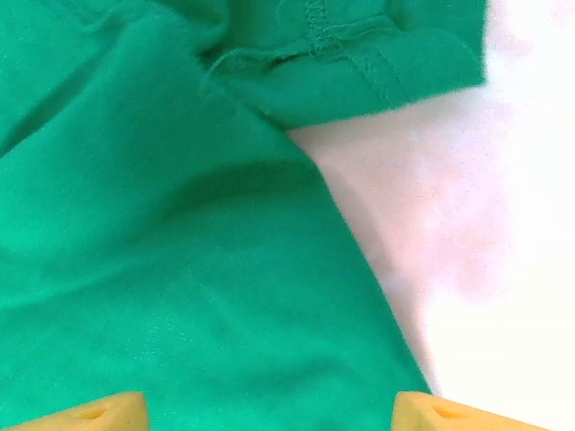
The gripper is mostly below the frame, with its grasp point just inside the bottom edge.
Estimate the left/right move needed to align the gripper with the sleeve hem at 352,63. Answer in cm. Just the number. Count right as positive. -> 2.2
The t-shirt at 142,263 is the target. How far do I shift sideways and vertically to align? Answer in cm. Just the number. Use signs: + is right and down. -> (-4.1, -1.3)
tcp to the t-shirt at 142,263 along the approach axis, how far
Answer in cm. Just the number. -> 5.0
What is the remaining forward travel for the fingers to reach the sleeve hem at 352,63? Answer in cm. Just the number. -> 5.4
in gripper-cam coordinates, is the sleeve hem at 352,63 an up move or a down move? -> up
